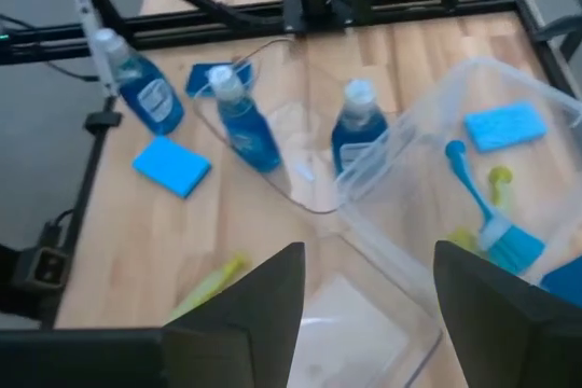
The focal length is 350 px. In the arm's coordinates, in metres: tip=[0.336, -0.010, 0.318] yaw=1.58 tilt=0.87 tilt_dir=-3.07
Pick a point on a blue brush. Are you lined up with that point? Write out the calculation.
Blue brush: pixel (513, 247)
Going straight down, the gripper lands at: (369, 353)
Gap right in the image ≈ 0.118 m
Gap up in the image ≈ 0.064 m
Image right, in the arm's axes = (cos(yaw), sin(yaw)) = (cos(1.58), sin(1.58)) = (-0.009, 1.000)
Image up, in the arm's axes = (-sin(yaw), cos(yaw)) = (-1.000, -0.009)
Move = gap right × image right + gap up × image up = 0.118 × (-0.009, 1.000) + 0.064 × (-1.000, -0.009) = (-0.065, 0.117) m
Goal = tip + move = (0.336, -0.010) + (-0.065, 0.117) = (0.271, 0.107) m
Distance to move = √((-0.065)² + 0.117²) = 0.134 m
Lined up (within 0.02 m)? 0.134 ≥ 0.02, so no
